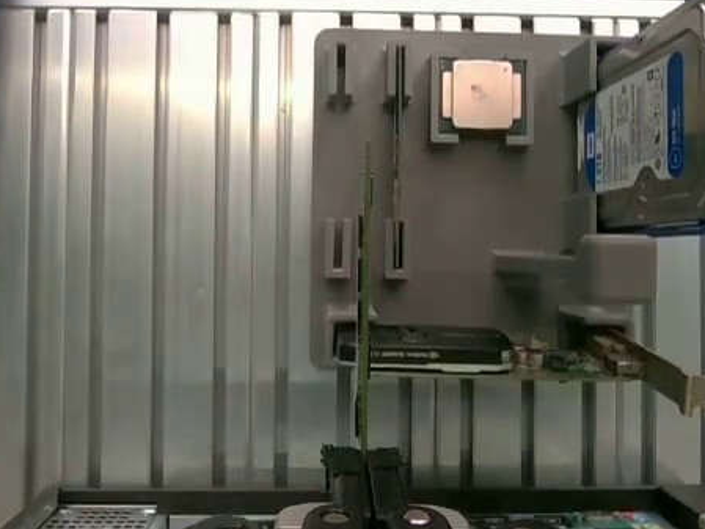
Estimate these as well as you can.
The camera is separated from the surface at (578,46) by 37.6 centimetres.
From the lens, the surface at (509,253) is about 38.4 centimetres away.
The actual distance between the surface at (509,253) and the surface at (578,46) is close to 13.4 centimetres.
The surface at (69,525) has a depth from the camera of 35.9 centimetres.
Seen from the camera, the surface at (631,504) lies at a depth of 39.4 centimetres.
